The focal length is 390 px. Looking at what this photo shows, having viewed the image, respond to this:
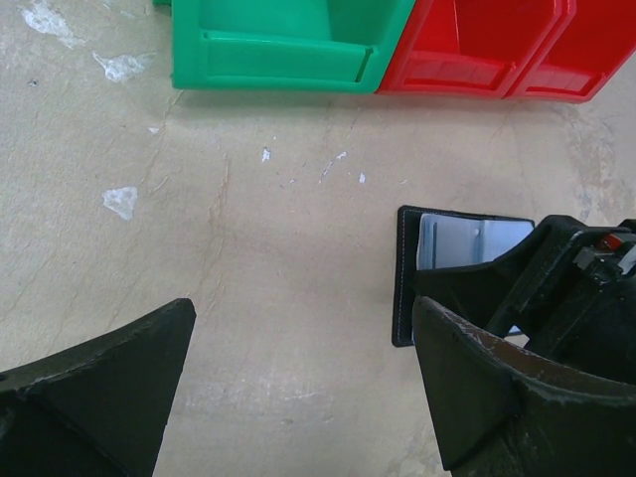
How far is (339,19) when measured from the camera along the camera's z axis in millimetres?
243

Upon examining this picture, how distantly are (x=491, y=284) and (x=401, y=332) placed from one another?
0.088 meters

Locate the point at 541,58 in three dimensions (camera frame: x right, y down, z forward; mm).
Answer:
(152, -128, 266)

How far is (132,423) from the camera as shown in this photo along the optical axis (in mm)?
98

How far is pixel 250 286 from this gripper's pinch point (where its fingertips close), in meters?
0.092

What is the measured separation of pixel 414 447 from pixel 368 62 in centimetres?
27.6

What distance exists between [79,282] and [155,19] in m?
0.145

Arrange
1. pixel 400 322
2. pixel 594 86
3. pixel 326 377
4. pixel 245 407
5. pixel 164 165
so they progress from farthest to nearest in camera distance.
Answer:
pixel 594 86 > pixel 400 322 > pixel 326 377 > pixel 245 407 > pixel 164 165

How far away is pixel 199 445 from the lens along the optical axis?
0.219m

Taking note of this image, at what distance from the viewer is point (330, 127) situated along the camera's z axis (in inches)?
10.14

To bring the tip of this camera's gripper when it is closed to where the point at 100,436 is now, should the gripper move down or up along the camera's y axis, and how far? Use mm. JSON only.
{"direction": "down", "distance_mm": 18}

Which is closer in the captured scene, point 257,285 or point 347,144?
point 257,285

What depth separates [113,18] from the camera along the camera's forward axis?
197mm

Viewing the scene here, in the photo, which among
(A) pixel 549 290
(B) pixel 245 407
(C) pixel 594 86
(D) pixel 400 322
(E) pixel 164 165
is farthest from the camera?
(C) pixel 594 86

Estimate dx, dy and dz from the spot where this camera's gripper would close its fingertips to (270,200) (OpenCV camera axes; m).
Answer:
(-0.024, -0.050, 0.090)

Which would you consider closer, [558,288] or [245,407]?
[558,288]

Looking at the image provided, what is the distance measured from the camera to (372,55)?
0.712ft

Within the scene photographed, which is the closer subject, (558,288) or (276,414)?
(558,288)

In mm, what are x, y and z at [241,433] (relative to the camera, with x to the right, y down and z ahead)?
(-49, 115, 231)

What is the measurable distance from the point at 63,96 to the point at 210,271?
0.372 feet

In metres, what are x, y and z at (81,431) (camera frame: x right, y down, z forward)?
(-0.049, 0.038, 0.077)

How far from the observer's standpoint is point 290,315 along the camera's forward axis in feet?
0.805

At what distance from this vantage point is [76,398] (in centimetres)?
7.5

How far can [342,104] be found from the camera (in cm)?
26.2

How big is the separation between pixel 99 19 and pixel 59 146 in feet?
0.225

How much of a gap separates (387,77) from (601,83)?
0.225 meters

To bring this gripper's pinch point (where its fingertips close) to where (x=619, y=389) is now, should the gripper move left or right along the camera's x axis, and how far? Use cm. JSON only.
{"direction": "right", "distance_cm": 5.7}
